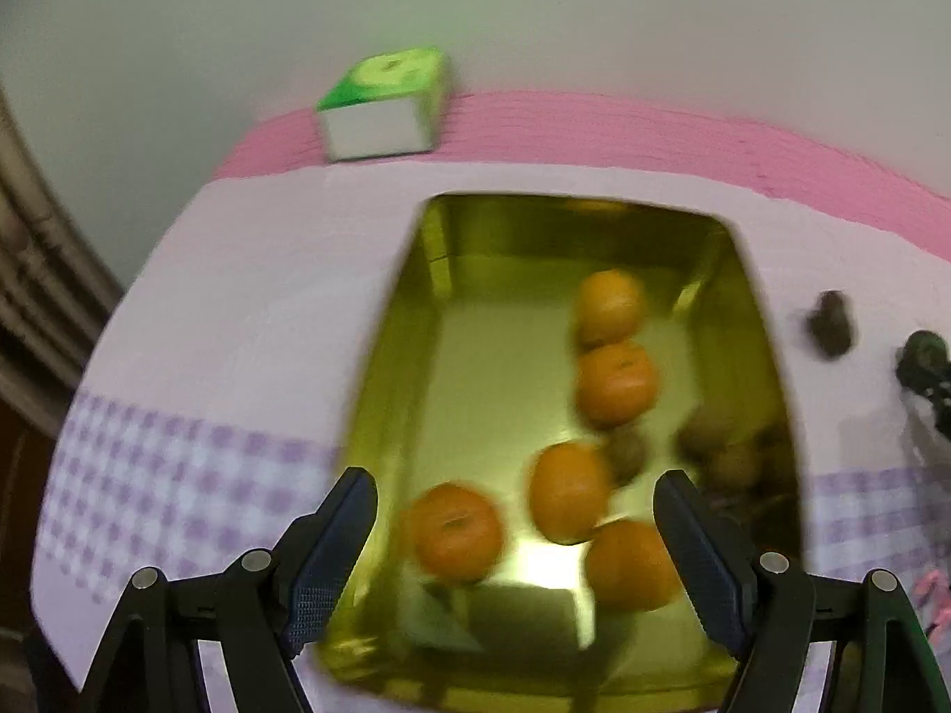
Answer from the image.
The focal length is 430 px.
How wide does the hand have to open to take the orange at pixel x=571, y=482?
Answer:
About 32mm.
Guess how far the green tissue box at pixel x=386, y=105 is from the lens.
Answer:
Looks like 290mm.
